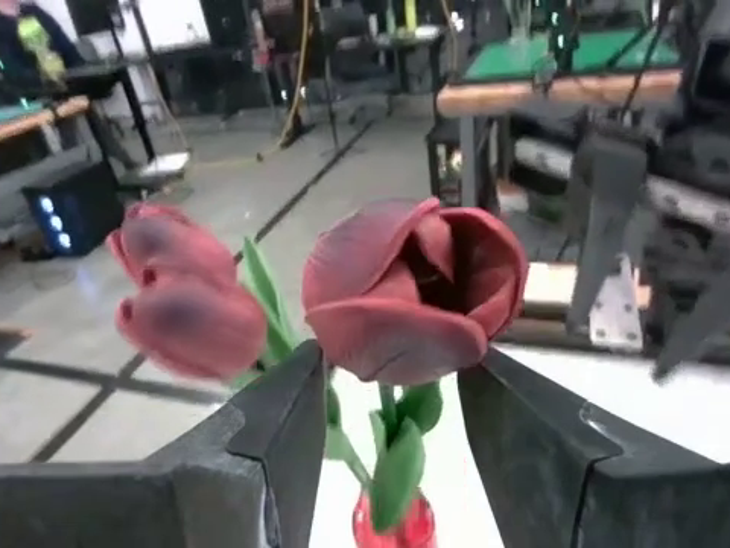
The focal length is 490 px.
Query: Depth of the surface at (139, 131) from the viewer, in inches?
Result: 157.4in, roughly.
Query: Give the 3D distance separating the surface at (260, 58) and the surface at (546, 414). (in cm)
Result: Around 446.7cm, point to point.
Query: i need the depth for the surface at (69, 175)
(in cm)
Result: Close to 283.3cm.
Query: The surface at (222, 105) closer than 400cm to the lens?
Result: No.
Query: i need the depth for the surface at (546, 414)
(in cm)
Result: I'd say 7.1cm.
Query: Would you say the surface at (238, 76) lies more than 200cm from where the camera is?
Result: Yes.
